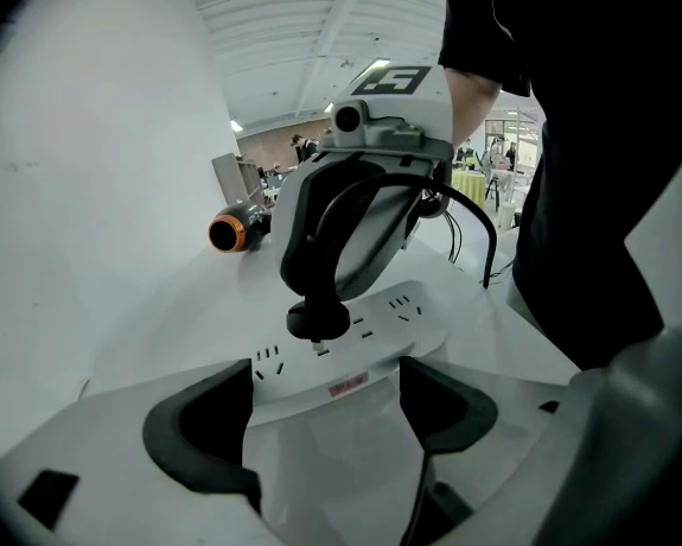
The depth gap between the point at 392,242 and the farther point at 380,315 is 32 millimeters.
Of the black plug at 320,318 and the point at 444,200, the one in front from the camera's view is the black plug at 320,318.
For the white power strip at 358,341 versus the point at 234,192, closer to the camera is the white power strip at 358,341.
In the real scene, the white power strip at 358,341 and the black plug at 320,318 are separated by 35 millimeters, point to point.
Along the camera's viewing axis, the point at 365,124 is 122 millimeters out.
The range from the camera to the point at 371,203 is 103 millimeters.
